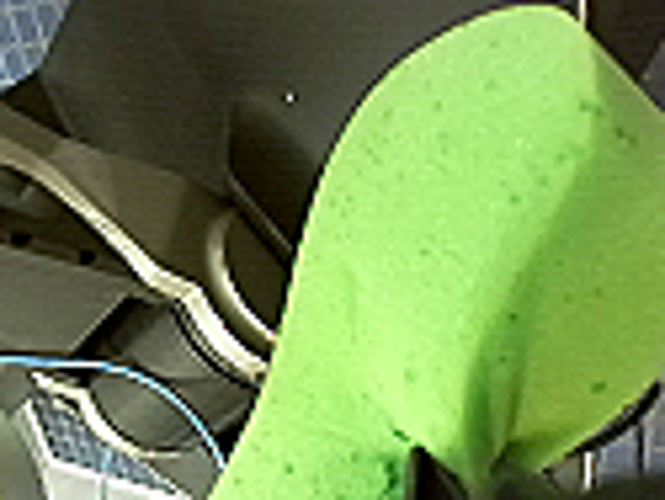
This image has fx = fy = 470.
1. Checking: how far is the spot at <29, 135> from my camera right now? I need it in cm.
It's roughly 26.0cm from the lens.
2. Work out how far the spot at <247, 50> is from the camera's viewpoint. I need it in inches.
I'd say 12.2in.
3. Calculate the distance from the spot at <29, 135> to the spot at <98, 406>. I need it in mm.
Just about 184mm.
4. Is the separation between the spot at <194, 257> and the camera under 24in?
yes
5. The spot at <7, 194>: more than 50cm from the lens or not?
no
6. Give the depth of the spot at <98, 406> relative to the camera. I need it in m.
Its depth is about 0.331m.
